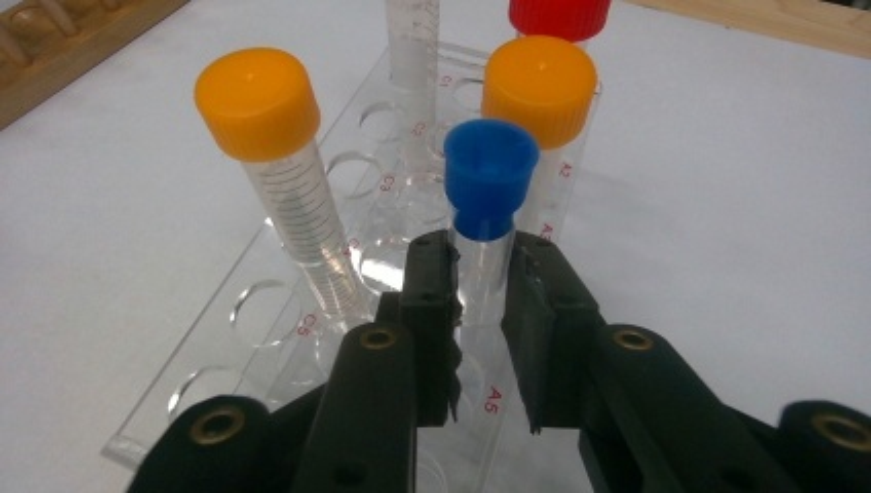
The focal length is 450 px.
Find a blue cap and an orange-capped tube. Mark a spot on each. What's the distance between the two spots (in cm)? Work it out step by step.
Blue cap: at (491, 148), depth ≈ 6.3 cm
Orange-capped tube: at (251, 91), depth ≈ 7.9 cm
Offset in the image plane ≈ 4.3 cm
Depth offset = 7.9 - 6.3 = 1.6 cm
Distance = sqrt(offset in the image plane^2 + depth offset^2) = sqrt(4.3^2 + 1.6^2) = 4.6 cm
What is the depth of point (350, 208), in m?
0.13
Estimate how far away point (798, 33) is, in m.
0.31
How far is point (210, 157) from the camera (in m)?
0.23
